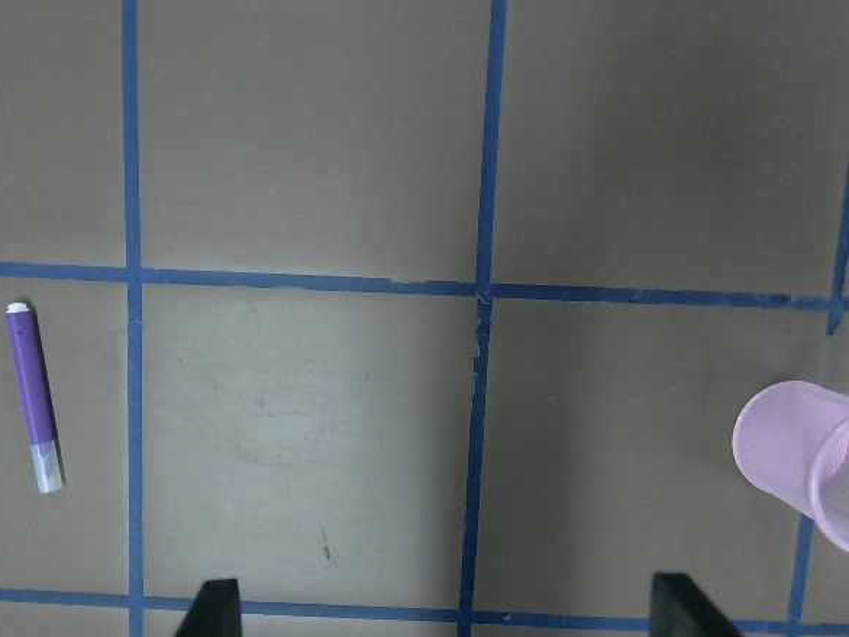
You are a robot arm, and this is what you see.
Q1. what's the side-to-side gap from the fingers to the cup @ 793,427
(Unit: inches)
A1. 9.1 in to the right

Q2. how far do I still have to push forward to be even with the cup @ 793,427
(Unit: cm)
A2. 24.7 cm

